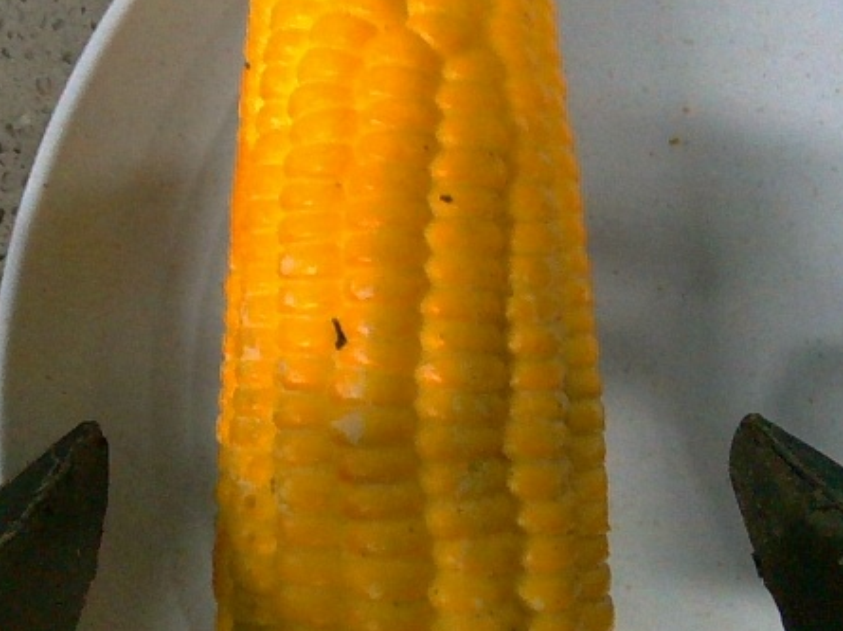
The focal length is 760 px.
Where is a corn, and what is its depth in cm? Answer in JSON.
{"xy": [412, 544], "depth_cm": 7.0}
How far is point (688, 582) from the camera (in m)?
0.11
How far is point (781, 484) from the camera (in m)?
0.09
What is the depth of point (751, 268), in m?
0.12
